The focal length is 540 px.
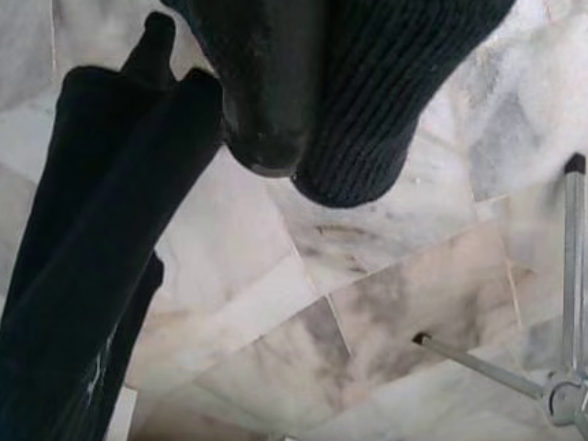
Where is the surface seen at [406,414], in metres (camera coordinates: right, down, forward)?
(0.249, 0.425, 1.228)

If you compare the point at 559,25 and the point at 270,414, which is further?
the point at 270,414

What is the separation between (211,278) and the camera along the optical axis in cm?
97.0

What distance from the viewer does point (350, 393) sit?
1175mm

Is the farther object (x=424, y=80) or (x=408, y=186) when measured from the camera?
(x=408, y=186)

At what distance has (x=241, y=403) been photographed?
1.17 m

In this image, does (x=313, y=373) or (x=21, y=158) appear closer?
(x=21, y=158)

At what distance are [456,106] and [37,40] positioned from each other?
59.1 cm

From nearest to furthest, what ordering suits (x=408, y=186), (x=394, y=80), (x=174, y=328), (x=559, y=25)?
(x=394, y=80)
(x=559, y=25)
(x=408, y=186)
(x=174, y=328)

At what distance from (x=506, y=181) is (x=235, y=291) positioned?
1.633 feet

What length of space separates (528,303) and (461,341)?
0.15 m

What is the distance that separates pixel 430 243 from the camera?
95.0cm

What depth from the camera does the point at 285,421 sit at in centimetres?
121.8

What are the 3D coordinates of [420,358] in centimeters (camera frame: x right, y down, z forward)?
(25.6, 27.7, 112.2)

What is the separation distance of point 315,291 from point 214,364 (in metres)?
0.27

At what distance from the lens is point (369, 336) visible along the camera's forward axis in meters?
1.08

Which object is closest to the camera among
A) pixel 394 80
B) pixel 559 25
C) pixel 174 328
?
pixel 394 80

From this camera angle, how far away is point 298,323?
1.04 metres

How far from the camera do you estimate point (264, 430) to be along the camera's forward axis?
4.047 feet

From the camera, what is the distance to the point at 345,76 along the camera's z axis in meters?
0.07

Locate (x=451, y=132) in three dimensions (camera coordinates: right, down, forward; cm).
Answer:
(24.0, -13.5, 82.6)

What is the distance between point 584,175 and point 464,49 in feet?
2.95

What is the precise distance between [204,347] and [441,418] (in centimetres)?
56.8
